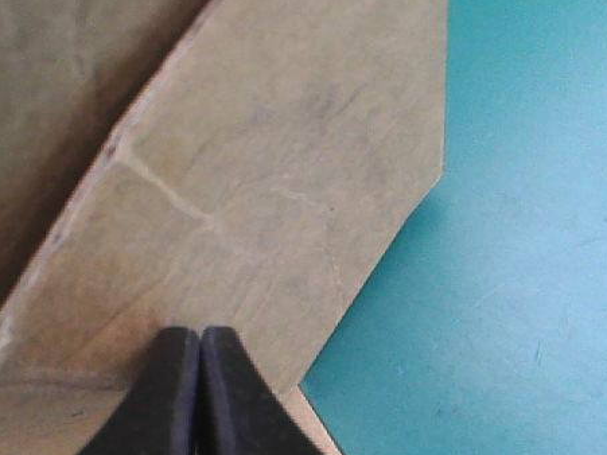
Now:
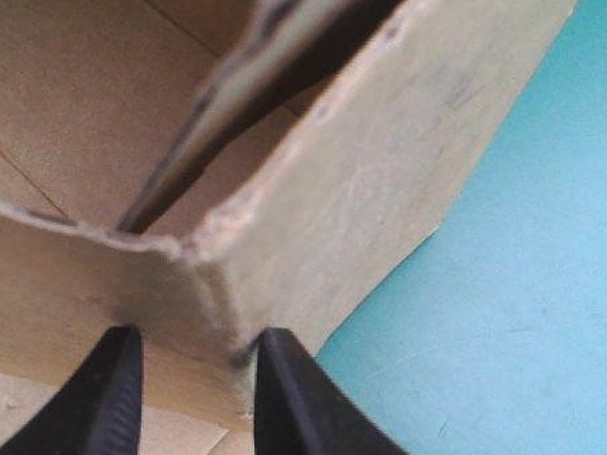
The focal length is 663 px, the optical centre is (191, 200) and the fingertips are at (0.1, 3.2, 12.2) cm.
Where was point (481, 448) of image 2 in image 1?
[579, 365]
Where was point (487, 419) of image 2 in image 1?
[578, 336]
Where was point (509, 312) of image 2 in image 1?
[573, 229]
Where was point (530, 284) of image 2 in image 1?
[585, 197]
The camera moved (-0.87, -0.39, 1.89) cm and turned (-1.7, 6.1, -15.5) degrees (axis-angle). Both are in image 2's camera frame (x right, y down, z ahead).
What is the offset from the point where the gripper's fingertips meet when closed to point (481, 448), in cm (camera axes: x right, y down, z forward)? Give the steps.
Match in image 1: (579, 365)
Lens distortion: small
Without the rotation = (579, 365) rotated by (1.7, -6.1, 15.5) degrees = (436, 419)
Shift in x = 436 - 481 = -45 px
Pixels from centre = 436 - 191 = 245 px
Depth = (focal length * move right - pixels from centre * move ahead) / shift = (663 * (-0.87) - 245 * 1.89) / (-45) = (-576.81 - 463.05) / (-45) = -1039.86 / (-45) = 23.1 cm
Right of the camera = (x - centre x) * depth / focal length = (481 - 191) * 23.1 / 663 = 10.1 cm
Down from the camera = (y - centre y) * depth / focal length = (448 - 200) * 23.1 / 663 = 8.6 cm
Offset = (right, down, depth) - fingertips = (10.1, 8.6, 23.1) - (0.1, 3.2, 12.2) = (10.0, 5.4, 10.9) cm
Between the fingers? no
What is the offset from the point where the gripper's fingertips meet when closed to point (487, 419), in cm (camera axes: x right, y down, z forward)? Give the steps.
Match in image 1: (578, 336)
Lens distortion: small
Without the rotation = (578, 336) rotated by (1.7, -6.1, 15.5) degrees = (443, 393)
Shift in x = 443 - 487 = -44 px
Pixels from centre = 443 - 191 = 252 px
Depth = (focal length * move right - pixels from centre * move ahead) / shift = (663 * (-0.87) - 252 * 1.89) / (-44) = (-576.81 - 476.28) / (-44) = -1053.09 / (-44) = 23.9 cm
Right of the camera = (x - centre x) * depth / focal length = (487 - 191) * 23.9 / 663 = 10.7 cm
Down from the camera = (y - centre y) * depth / focal length = (419 - 200) * 23.9 / 663 = 7.9 cm
Offset = (right, down, depth) - fingertips = (10.7, 7.9, 23.9) - (0.1, 3.2, 12.2) = (10.6, 4.7, 11.7) cm
Between the fingers? no
